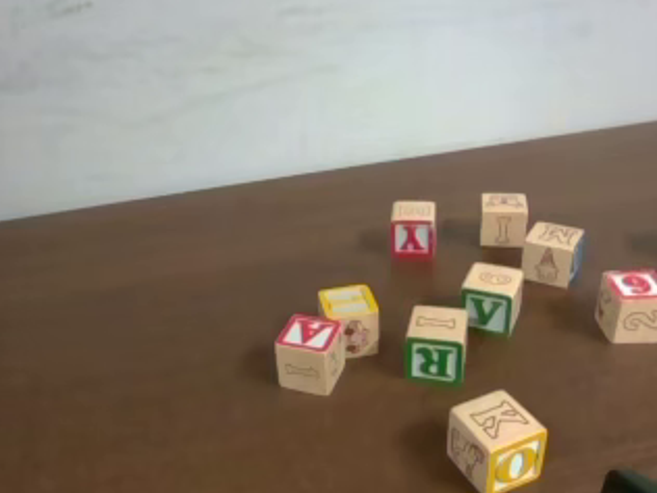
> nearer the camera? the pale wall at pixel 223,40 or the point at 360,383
The point at 360,383, I think.
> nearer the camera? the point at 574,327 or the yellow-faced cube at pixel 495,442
The yellow-faced cube at pixel 495,442, I think.
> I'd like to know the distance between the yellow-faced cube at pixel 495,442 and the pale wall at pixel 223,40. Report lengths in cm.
Straight line: 41.6 cm.
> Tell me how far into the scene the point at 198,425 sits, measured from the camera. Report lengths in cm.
I'd estimate 35.0 cm.
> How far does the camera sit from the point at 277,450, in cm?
About 33.4 cm from the camera.
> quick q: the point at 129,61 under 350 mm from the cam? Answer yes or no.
no
